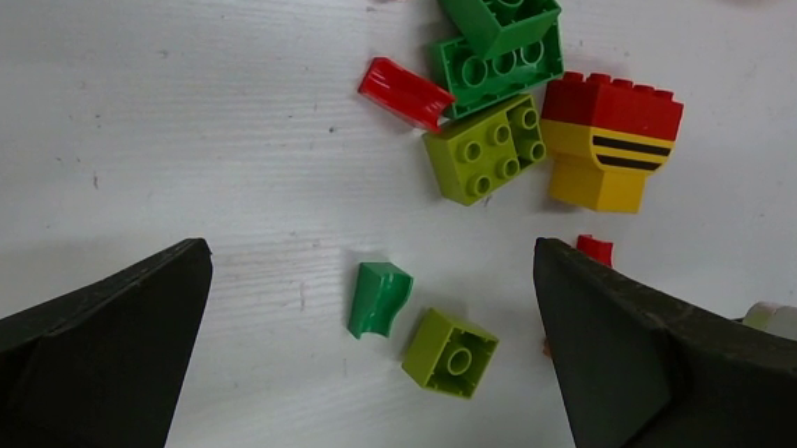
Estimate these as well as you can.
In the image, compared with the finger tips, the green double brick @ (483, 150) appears higher.
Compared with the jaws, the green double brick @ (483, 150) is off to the right.
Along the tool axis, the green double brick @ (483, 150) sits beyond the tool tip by 7.7 centimetres.
